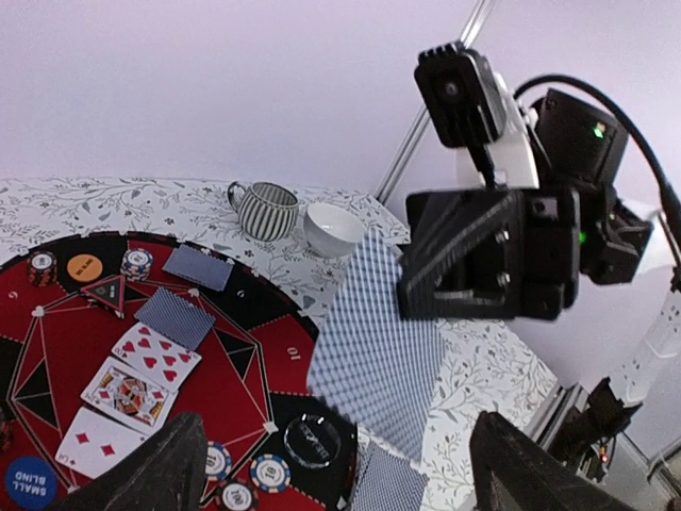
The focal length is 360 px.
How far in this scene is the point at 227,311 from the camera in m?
0.447

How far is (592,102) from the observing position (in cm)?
60.8

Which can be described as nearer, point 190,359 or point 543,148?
point 543,148

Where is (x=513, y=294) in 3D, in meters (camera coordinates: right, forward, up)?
(0.088, 0.166, -0.022)

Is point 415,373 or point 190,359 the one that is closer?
point 415,373

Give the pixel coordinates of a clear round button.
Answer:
(309,439)

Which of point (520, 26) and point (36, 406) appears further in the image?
point (520, 26)

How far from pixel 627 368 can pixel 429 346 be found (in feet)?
1.600

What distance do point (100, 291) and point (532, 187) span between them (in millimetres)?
434

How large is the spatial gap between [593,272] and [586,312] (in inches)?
22.75

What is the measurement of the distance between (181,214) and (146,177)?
0.425 ft

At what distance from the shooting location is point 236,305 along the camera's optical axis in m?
0.463

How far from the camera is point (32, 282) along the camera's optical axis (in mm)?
324

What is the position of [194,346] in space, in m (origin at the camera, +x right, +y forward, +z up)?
(-0.162, 0.379, -0.108)

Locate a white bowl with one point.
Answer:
(332, 228)

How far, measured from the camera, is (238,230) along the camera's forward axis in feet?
1.988

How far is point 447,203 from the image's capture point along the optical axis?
17.2cm

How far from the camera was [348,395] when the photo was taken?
0.364 feet

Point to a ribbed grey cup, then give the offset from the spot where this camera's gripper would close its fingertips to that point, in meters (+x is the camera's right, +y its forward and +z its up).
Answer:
(264, 209), offset (-0.116, 0.471, 0.118)

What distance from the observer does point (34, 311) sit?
11.91 inches
